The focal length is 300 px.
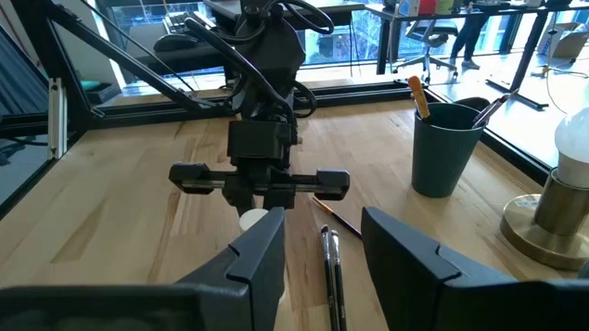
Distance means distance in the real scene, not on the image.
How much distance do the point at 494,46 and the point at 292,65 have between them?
428.2 cm

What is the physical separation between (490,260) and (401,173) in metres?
0.167

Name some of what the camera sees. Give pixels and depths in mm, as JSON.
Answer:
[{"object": "brushes", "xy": [328, 263], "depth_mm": 311}]

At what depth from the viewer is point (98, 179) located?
46.6cm

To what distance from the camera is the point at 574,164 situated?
10.45 inches

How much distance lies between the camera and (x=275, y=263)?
0.080 meters

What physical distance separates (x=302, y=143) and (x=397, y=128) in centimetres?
18.6

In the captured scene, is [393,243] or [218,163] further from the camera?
[218,163]

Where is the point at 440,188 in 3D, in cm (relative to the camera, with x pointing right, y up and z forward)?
(18.9, -3.0, 38.5)

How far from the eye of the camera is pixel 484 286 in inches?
1.80

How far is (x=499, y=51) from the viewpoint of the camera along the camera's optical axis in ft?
11.696

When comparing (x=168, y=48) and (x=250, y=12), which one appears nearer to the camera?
(x=250, y=12)

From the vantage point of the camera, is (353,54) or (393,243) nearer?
(393,243)

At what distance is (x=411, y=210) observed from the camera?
1.243 ft

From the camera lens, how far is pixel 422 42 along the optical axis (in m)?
3.272

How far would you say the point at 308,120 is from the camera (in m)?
0.613

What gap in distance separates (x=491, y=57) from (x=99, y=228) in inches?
172.99

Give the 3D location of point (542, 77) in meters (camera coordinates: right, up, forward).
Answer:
(2.657, 0.945, 3.137)
